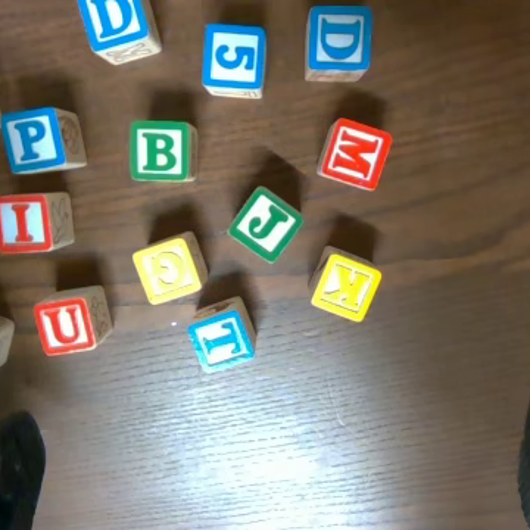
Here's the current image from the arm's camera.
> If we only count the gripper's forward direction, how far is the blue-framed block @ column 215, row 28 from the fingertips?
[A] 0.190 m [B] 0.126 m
A
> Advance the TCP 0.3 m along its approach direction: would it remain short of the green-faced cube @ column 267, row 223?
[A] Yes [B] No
B
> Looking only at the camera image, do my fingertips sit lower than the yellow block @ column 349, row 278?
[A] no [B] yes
B
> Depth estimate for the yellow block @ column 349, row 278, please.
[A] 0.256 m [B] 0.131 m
A
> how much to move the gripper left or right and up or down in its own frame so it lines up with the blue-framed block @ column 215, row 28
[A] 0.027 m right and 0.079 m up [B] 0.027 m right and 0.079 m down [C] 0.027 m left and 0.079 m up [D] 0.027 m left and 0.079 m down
C
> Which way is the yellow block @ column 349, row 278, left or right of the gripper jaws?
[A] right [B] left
A
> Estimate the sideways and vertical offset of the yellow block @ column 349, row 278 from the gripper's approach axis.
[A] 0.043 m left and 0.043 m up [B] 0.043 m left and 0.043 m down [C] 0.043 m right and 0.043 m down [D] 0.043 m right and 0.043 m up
C
